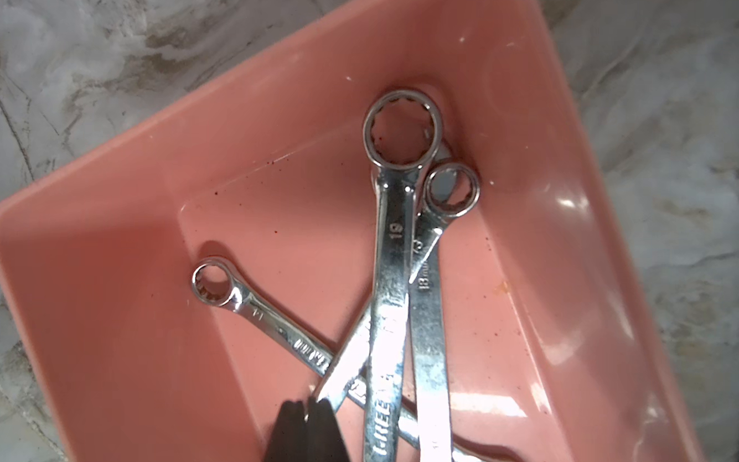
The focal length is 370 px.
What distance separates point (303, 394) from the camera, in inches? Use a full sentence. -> In this image, the depth of point (303, 394) is roughly 7.0 in.
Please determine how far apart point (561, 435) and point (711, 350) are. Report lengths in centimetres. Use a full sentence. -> As the crow flies, point (561, 435) to point (711, 350) is 6.3 cm.
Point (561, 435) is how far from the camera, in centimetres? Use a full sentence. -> Relative to the camera, point (561, 435) sits at a depth of 17.2 cm.
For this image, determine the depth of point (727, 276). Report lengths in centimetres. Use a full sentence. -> The distance between the lens and point (727, 276) is 16.5 cm.
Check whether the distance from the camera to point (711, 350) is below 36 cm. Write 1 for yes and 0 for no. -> 1
